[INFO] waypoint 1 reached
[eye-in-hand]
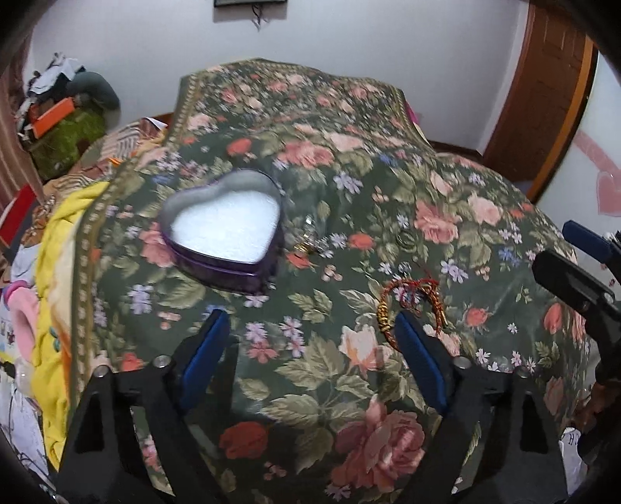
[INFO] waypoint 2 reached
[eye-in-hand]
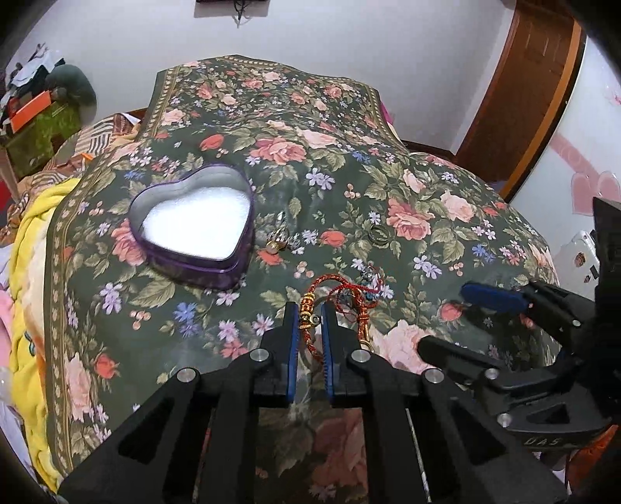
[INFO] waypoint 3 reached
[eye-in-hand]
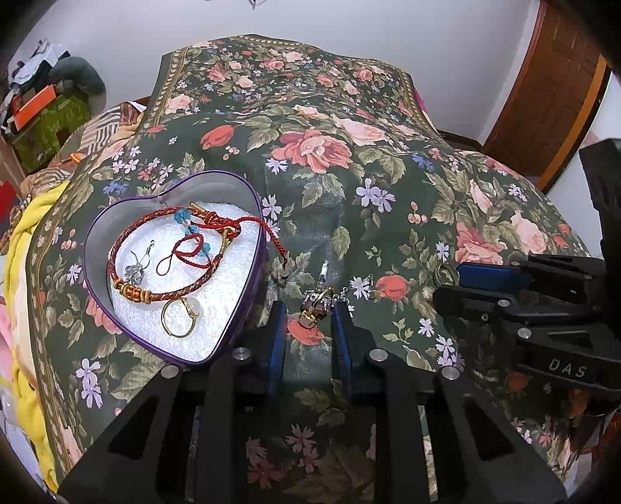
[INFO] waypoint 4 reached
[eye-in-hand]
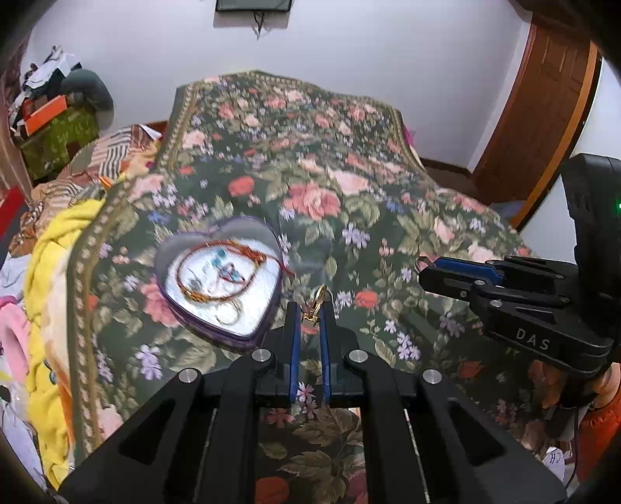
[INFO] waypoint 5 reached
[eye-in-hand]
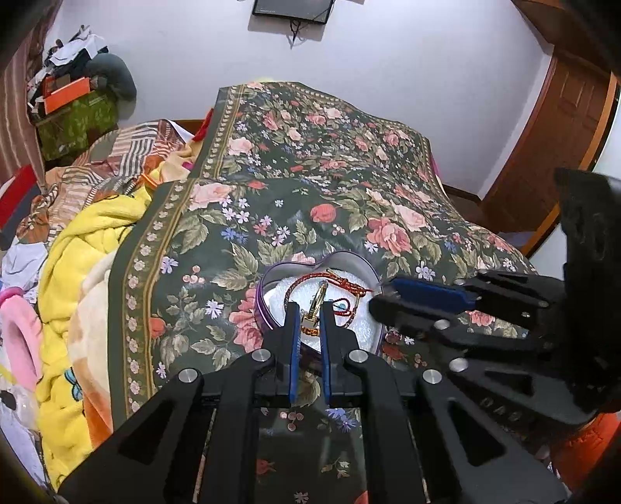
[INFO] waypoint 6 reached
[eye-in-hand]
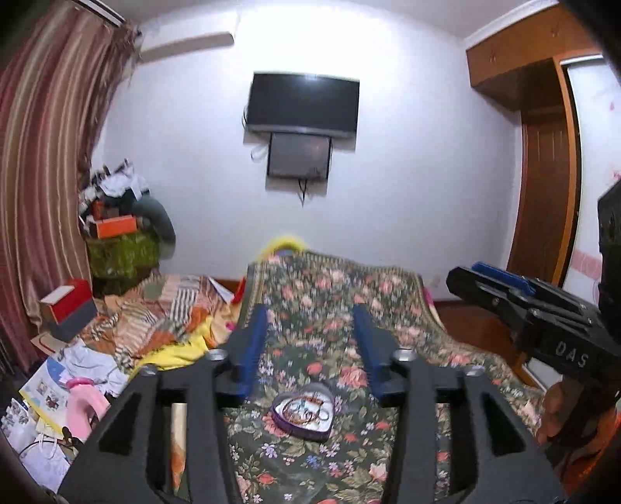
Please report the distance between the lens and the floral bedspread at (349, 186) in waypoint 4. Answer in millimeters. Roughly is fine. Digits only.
284
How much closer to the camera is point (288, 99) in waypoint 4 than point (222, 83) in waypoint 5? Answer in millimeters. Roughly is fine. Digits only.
449
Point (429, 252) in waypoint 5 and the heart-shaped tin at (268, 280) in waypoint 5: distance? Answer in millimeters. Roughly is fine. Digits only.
187
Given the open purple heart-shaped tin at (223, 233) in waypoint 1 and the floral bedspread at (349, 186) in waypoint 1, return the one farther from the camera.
floral bedspread
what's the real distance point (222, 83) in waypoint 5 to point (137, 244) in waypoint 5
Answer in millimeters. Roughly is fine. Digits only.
1337
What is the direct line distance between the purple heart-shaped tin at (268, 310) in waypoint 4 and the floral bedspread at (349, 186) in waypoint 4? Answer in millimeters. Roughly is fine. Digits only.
191
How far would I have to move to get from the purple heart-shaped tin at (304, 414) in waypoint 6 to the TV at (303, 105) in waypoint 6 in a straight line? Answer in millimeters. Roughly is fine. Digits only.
1583
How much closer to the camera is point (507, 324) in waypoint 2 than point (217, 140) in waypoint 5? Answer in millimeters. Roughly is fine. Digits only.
285
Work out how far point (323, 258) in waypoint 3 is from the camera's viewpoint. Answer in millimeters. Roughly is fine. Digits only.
140
